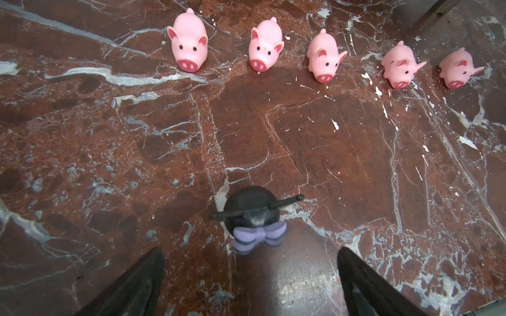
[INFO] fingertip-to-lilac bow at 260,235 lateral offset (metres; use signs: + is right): 0.005
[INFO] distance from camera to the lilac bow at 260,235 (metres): 0.096
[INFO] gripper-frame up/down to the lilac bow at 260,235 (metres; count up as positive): 0.009
